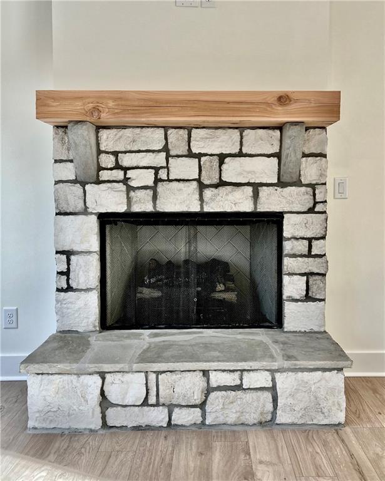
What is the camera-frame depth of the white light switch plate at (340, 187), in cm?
224.0
